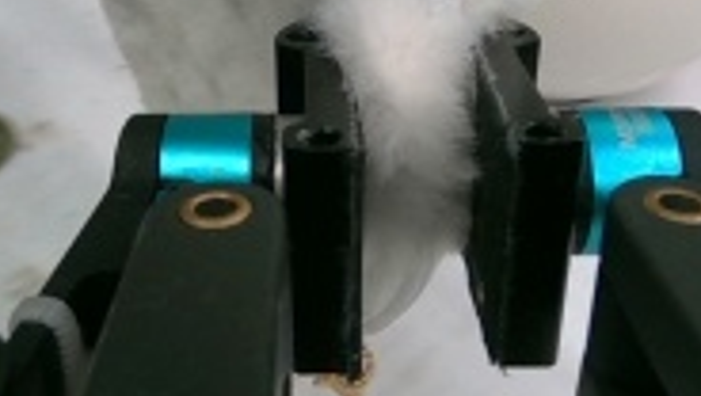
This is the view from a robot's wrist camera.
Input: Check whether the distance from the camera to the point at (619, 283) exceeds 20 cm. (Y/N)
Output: N.
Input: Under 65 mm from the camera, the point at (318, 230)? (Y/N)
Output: N.
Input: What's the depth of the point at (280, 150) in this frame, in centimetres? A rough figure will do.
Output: 9 cm.
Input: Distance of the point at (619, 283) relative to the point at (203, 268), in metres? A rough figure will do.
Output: 0.04 m.
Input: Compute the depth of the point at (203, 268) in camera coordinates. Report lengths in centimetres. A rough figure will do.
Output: 7 cm.
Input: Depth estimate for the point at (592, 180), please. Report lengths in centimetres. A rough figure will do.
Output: 9 cm.
